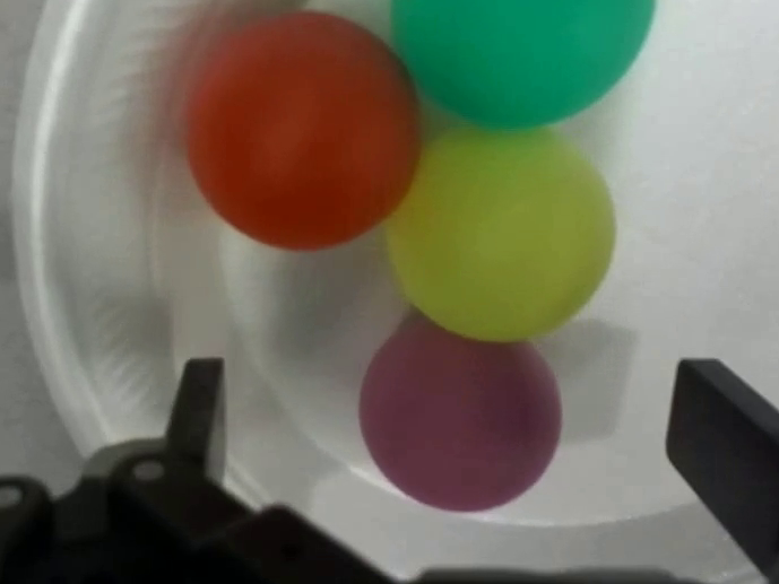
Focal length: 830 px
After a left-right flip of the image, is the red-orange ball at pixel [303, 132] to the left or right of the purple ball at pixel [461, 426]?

Right

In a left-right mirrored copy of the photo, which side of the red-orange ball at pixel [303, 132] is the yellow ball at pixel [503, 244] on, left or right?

Left

